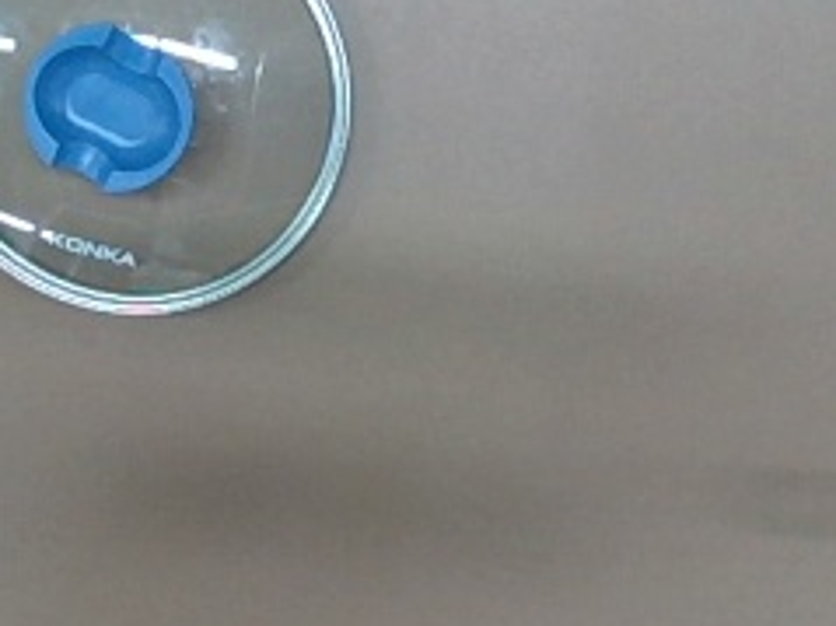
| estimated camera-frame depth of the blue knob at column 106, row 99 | 20.0 inches |
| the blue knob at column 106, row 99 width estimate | 2.5 inches |
